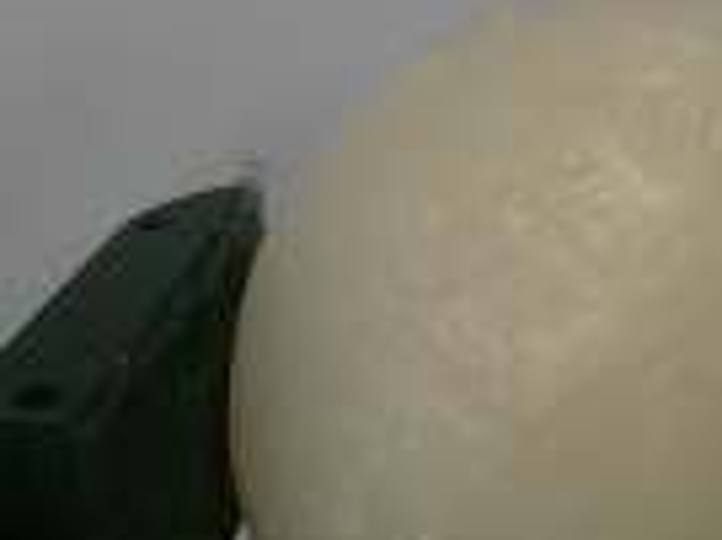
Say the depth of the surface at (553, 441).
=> 71 millimeters
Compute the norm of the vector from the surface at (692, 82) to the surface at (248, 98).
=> 78 millimeters
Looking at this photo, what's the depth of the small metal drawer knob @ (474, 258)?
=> not in frame
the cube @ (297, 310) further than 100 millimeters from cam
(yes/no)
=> cube not found
